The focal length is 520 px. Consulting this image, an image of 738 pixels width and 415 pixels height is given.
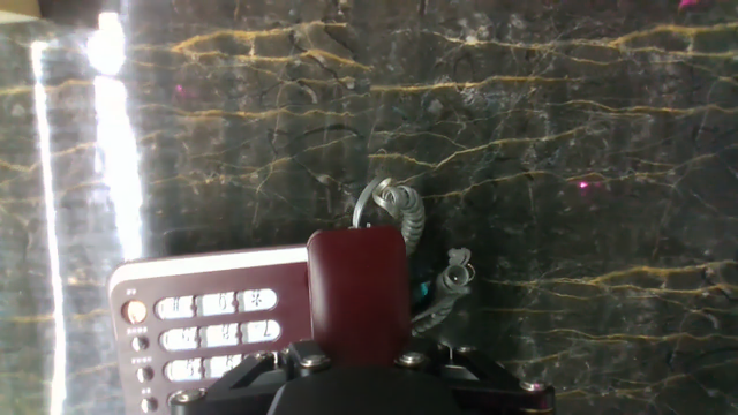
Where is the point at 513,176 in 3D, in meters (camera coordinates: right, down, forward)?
(0.086, -0.016, 0.317)

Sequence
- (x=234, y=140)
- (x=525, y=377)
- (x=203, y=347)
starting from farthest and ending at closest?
1. (x=525, y=377)
2. (x=234, y=140)
3. (x=203, y=347)

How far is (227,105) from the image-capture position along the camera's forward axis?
0.312m

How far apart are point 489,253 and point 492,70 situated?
11.1cm

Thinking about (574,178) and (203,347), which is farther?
(574,178)

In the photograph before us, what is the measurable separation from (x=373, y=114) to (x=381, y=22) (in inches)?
2.06

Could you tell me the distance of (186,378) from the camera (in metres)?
0.295

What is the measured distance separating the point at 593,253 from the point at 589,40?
0.127 m

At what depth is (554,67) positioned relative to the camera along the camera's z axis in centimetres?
30.3

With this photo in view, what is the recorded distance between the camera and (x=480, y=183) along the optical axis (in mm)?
318

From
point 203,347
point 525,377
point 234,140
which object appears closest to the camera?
point 203,347

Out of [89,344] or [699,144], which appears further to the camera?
[89,344]

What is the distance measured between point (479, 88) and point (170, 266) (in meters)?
0.204

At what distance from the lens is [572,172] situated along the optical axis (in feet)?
1.034

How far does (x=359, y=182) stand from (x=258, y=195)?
0.063 meters

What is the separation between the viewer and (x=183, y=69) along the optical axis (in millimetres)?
308

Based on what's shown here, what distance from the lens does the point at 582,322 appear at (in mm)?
335

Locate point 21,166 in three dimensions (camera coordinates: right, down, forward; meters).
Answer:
(-0.216, -0.022, 0.322)

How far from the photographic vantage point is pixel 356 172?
0.318m

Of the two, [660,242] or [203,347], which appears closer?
[203,347]

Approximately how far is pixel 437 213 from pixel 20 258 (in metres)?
0.267

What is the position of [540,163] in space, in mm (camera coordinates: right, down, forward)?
(101, -24, 315)

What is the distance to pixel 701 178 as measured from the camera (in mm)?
314
